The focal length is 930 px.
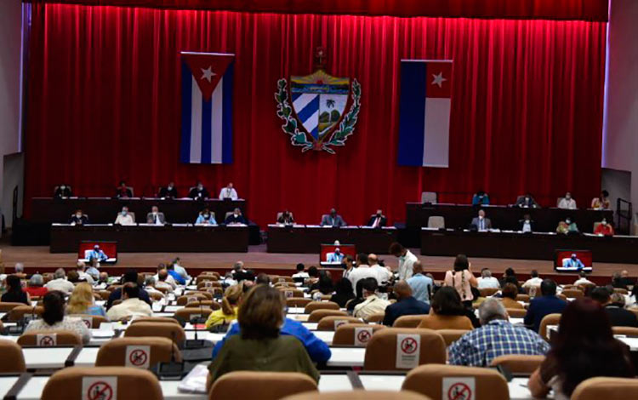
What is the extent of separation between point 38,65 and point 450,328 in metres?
18.1

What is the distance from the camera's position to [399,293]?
25.6 ft

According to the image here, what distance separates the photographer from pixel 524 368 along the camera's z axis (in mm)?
4520

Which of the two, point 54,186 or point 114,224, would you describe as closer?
point 114,224

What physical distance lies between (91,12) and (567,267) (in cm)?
1279

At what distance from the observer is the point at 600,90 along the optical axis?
23.2 m

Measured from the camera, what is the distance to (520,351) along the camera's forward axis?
514 centimetres

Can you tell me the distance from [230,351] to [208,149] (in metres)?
19.0

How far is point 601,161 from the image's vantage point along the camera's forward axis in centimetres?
2353

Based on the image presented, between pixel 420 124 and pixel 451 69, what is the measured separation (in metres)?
1.54

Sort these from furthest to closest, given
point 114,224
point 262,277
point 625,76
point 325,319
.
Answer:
point 625,76 > point 114,224 > point 262,277 > point 325,319

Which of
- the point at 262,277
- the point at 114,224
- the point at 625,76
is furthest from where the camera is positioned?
the point at 625,76

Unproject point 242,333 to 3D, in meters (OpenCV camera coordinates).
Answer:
(-0.33, 0.57, 3.96)

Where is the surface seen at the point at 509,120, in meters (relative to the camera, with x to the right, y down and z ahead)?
(4.82, -2.01, 23.34)

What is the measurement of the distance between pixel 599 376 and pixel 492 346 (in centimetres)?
167

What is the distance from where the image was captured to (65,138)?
73.8 ft

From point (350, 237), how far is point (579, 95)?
7.89 m

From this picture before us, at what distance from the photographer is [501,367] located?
435 cm

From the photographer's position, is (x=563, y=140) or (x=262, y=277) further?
(x=563, y=140)

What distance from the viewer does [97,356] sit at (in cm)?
459

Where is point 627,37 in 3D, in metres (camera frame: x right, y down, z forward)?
(7.30, -3.84, 21.92)

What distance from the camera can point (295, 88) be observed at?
22.9 metres

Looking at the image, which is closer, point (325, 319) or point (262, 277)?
point (325, 319)
